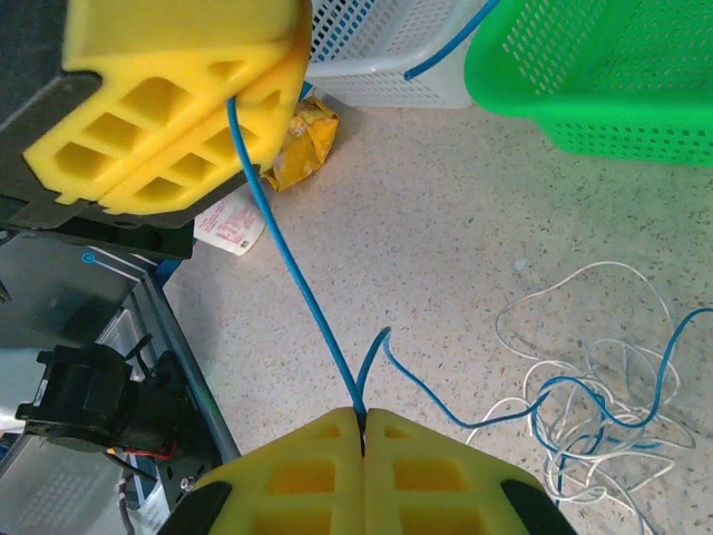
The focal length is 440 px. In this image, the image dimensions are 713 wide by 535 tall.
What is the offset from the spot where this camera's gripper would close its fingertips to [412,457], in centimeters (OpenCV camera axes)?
(0.8, -0.4, -2.2)

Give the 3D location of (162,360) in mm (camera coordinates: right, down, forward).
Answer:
(-246, 111, 544)

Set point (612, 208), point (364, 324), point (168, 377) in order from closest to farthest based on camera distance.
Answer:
1. point (612, 208)
2. point (364, 324)
3. point (168, 377)

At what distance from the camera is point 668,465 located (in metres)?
0.222

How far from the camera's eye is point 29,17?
71 mm

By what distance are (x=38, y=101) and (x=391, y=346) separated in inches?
12.29

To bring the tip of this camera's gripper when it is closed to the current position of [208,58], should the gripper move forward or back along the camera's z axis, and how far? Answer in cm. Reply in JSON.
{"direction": "back", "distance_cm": 2.0}

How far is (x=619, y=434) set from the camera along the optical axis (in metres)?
0.240

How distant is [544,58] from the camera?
334 mm

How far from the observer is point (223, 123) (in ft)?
0.290

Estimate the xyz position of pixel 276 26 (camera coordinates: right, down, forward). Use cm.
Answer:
(-1.4, -4.3, 7.5)

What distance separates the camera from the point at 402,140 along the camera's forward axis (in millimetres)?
464

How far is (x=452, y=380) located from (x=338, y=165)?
0.992 ft

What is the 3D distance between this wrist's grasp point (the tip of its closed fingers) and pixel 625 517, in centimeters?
21.0

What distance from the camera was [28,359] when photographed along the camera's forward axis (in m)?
0.371

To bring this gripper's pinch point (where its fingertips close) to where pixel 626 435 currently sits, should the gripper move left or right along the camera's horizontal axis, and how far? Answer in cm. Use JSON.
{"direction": "right", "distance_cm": 14.6}

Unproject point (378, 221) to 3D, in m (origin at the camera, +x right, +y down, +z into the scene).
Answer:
(0.020, -0.050, 0.433)

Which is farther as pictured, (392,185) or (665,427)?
(392,185)

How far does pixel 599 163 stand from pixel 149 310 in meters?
0.602

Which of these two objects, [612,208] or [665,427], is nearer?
[665,427]

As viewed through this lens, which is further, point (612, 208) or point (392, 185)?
point (392, 185)

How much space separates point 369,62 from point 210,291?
349 mm

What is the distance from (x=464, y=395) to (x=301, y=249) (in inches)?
10.05

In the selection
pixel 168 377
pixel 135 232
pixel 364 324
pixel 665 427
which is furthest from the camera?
pixel 168 377

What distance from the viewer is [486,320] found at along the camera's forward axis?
0.318 metres

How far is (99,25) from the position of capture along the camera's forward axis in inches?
2.61

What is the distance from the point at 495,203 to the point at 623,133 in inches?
4.43
